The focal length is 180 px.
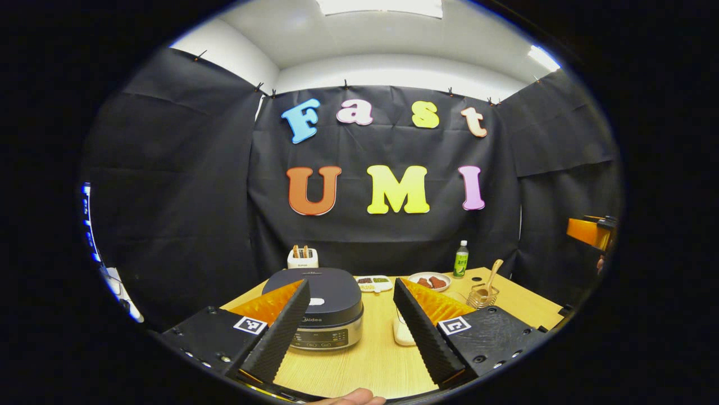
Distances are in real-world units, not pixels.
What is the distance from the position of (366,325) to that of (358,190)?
70.1 centimetres

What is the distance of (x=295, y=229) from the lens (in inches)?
35.33

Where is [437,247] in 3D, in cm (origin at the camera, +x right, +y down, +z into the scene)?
(42.7, 26.6, 86.7)

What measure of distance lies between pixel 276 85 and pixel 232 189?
1.141m

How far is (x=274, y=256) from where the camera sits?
0.908 m

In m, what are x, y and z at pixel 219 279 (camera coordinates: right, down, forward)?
(-0.701, 0.435, 0.619)

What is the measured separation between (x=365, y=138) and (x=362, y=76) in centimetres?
71.4

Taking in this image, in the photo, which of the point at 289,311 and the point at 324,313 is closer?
the point at 289,311

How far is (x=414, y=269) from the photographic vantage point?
872mm

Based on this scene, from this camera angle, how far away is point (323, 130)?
37.66 inches

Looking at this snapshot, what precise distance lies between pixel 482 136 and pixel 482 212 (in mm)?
562

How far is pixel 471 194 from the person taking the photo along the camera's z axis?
86.1 cm

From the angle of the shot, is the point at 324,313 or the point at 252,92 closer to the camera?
the point at 324,313

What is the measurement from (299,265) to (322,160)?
63.0cm

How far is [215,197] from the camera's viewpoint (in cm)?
68.9

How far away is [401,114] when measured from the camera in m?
0.946

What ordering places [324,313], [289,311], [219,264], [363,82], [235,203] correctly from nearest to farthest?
[289,311] < [324,313] < [219,264] < [235,203] < [363,82]

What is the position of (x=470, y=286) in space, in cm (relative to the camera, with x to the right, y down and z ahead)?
(45.5, 37.7, 54.7)

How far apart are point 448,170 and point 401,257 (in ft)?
1.968

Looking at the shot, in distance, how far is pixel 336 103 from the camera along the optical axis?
38.51 inches

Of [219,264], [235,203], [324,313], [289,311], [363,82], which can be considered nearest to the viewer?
[289,311]

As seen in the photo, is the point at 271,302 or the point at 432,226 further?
the point at 432,226

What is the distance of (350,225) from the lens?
901 mm
